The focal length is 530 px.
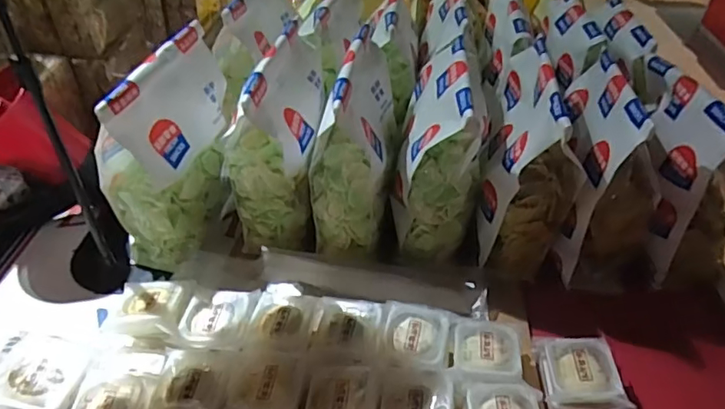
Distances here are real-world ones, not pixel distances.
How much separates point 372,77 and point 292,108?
132 millimetres

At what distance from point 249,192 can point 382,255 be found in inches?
8.93

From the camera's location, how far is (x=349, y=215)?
0.749 m

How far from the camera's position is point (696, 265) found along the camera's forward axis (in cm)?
79.1

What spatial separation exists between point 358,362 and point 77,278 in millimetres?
474

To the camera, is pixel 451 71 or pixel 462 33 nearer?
pixel 451 71

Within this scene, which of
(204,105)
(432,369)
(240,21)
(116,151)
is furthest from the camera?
(240,21)

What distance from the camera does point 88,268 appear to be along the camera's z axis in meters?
0.833

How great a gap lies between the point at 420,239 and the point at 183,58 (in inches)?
17.01

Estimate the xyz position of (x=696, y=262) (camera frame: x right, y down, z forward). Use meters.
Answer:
(0.496, 0.086, 0.788)

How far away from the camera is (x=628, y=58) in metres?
0.868

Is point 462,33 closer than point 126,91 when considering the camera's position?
No

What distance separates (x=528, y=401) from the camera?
59.8 centimetres

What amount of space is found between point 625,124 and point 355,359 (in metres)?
0.450

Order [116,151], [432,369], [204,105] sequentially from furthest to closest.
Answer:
[204,105] > [116,151] > [432,369]

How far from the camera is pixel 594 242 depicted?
2.565 feet

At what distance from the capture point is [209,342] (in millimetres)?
658

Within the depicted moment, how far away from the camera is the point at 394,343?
2.207 feet

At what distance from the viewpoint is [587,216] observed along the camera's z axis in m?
0.744

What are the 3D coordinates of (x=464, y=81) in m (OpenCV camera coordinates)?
(0.136, -0.164, 0.707)

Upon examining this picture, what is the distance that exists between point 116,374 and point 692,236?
31.36 inches

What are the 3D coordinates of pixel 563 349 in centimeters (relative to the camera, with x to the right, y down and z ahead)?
(25.2, 18.2, 66.6)

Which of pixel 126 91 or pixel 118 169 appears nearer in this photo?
pixel 126 91
